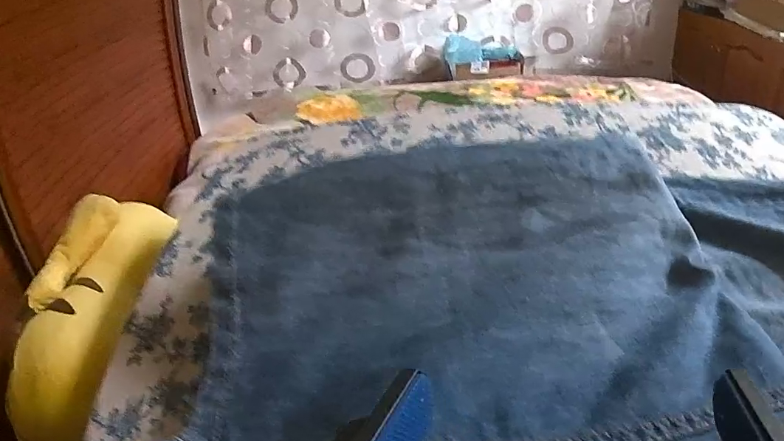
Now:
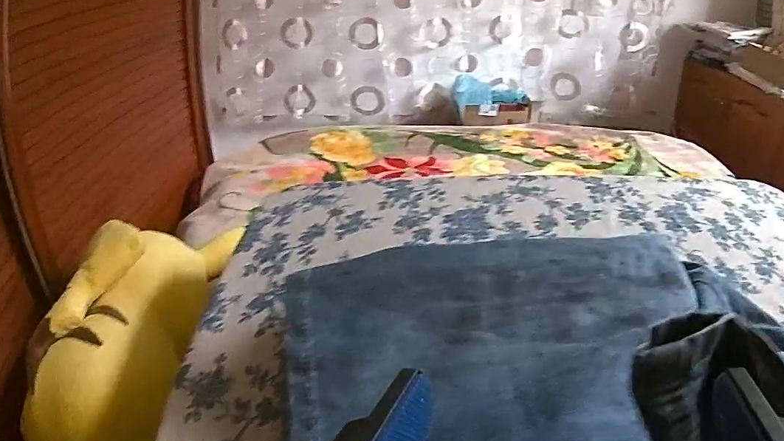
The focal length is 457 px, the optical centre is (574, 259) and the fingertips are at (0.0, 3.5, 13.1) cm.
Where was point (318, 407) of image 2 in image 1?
[238, 331]
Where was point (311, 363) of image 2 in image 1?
[233, 286]
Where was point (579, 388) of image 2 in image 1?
[523, 295]
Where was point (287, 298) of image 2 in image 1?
[218, 222]
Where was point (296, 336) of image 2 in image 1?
[220, 258]
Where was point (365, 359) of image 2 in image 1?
[290, 278]
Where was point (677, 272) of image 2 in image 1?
[649, 174]
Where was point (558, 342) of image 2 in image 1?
[506, 250]
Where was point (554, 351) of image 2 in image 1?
[501, 259]
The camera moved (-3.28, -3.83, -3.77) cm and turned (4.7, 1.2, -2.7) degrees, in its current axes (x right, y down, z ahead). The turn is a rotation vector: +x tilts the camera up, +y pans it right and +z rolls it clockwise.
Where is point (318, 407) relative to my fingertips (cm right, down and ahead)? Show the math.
In image 1: (238, 331)
Lens distortion: too large to triangulate
Estimated depth ≈ 20.3 cm
Right of the camera ≈ -13.4 cm
Down from the camera ≈ 7.8 cm
Offset = (right, down, depth) − fingertips = (-13.4, 7.8, 20.3) − (0.0, 3.5, 13.1) = (-13.4, 4.3, 7.2) cm
If I closed now, would that point be between the fingertips? no
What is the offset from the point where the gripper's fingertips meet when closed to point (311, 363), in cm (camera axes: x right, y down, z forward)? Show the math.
In image 1: (233, 286)
Lens distortion: too large to triangulate
Estimated depth ≈ 22.0 cm
Right of the camera ≈ -14.7 cm
Down from the camera ≈ 5.9 cm
Offset = (right, down, depth) − fingertips = (-14.7, 5.9, 22.0) − (0.0, 3.5, 13.1) = (-14.7, 2.4, 8.9) cm
If I closed now, would that point be between the fingertips? no
